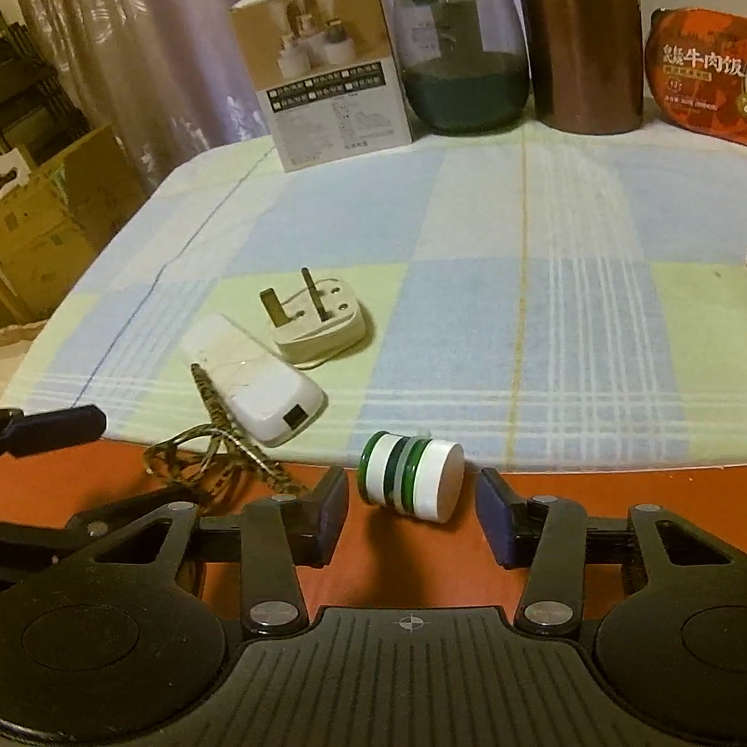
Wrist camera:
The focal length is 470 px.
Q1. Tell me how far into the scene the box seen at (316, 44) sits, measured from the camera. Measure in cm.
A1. approximately 34.2 cm

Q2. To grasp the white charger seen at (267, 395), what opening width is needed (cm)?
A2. approximately 3.5 cm

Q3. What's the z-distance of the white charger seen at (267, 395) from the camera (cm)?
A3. approximately 22.1 cm

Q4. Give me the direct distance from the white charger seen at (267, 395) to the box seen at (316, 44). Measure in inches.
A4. approximately 12.8 in

